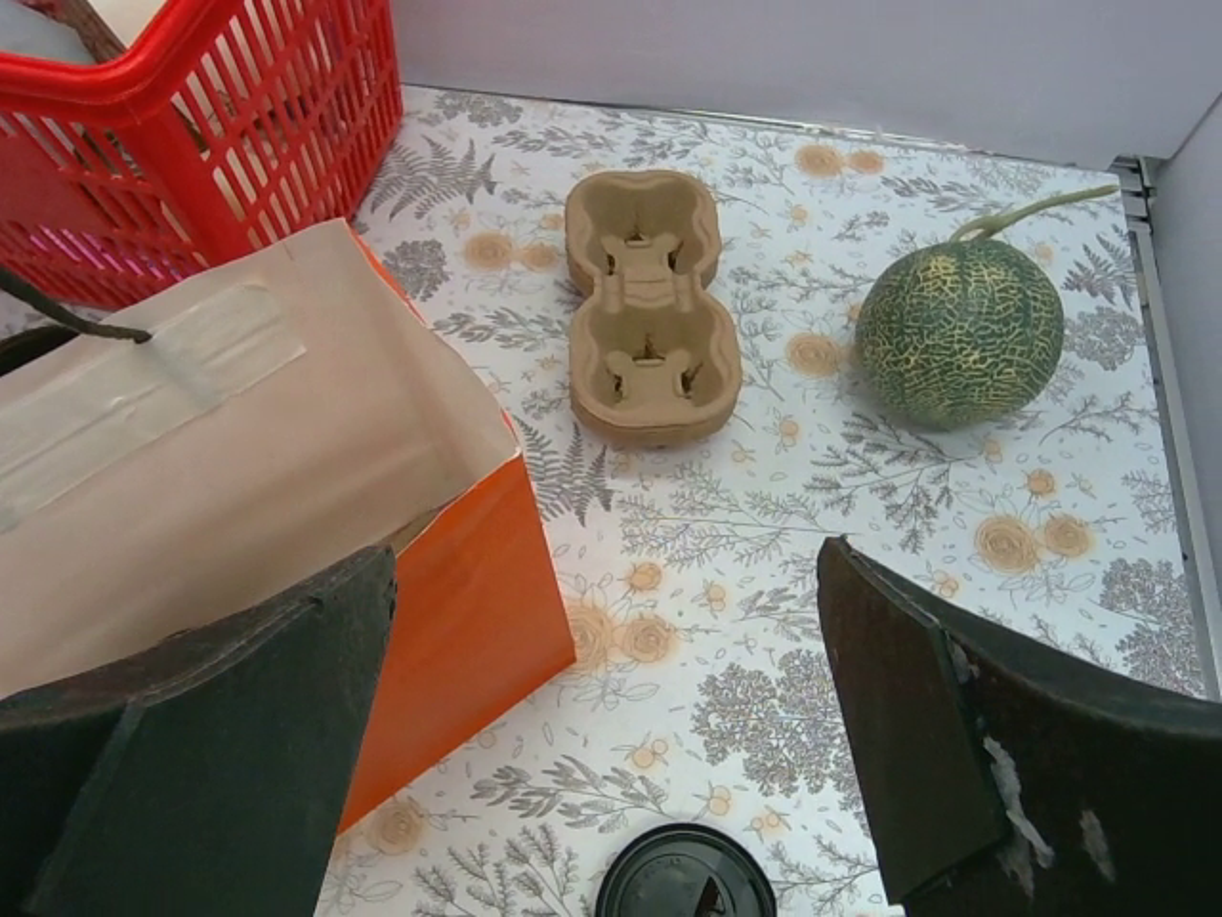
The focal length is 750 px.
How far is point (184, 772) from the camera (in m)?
0.08
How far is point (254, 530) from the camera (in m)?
0.34
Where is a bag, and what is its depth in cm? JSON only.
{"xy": [449, 575], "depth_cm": 22.9}
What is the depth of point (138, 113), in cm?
33.4
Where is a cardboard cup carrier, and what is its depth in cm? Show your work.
Pixel: (648, 316)
Edges: (576, 310), (721, 306)
Span in pixels = sqrt((721 - 576)^2 + (310 - 306)^2) = 145 px
Physical span ≈ 9.4 cm
Depth = focal length * physical span / span in pixels = 750 * 9.4 / 145 = 48.6 cm
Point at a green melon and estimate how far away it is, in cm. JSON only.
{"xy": [959, 331], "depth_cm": 42.2}
